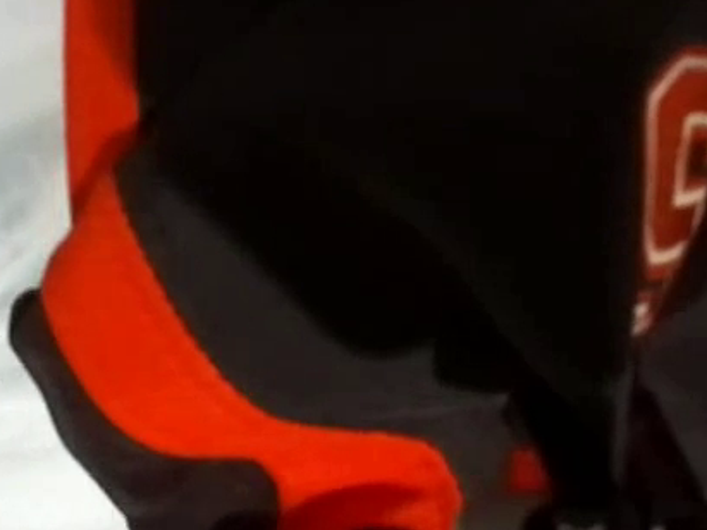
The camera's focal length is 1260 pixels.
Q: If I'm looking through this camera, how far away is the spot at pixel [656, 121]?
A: Approximately 6.1 in.
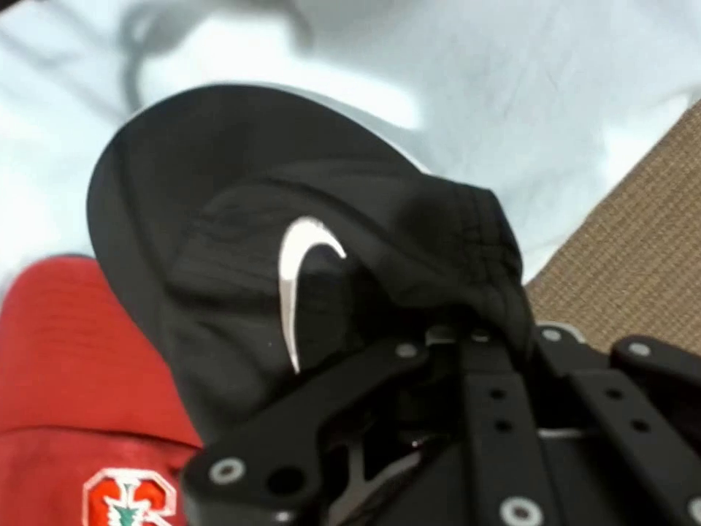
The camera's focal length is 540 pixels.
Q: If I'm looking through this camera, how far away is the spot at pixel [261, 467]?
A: Approximately 3.5 in.
